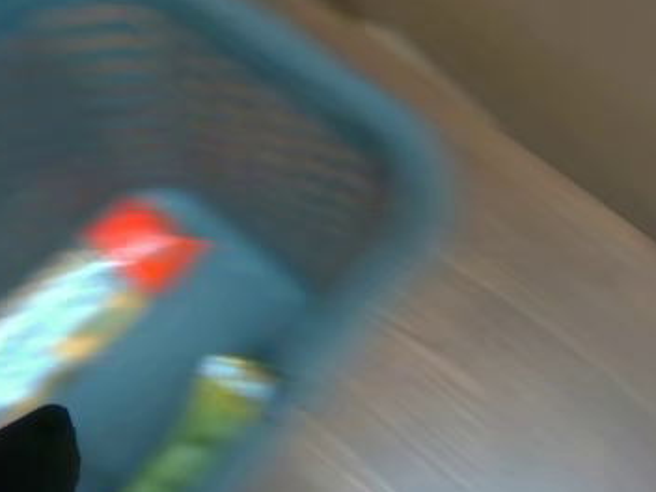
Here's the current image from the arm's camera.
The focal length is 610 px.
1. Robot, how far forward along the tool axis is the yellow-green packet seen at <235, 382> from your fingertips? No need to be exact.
29 centimetres.
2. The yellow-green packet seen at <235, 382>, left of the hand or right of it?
Left.
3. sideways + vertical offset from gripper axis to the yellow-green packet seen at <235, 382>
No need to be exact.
Left by 10 centimetres / down by 23 centimetres.
